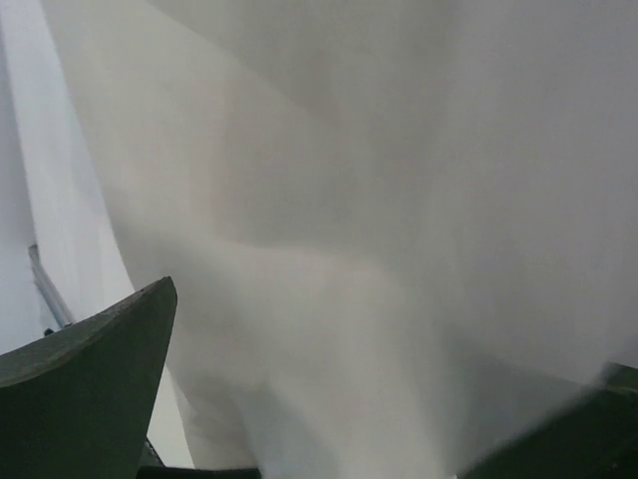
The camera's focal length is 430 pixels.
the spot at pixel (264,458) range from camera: 0.261 meters.
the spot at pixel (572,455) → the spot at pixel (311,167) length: 0.132 meters.
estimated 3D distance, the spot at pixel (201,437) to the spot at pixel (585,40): 0.327 meters.
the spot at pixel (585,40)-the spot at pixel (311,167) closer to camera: The spot at pixel (585,40).
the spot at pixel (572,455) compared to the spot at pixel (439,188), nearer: The spot at pixel (572,455).
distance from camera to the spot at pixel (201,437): 0.317 meters.
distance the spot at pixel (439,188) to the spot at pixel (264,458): 0.208 meters.
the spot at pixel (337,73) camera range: 0.154 meters.
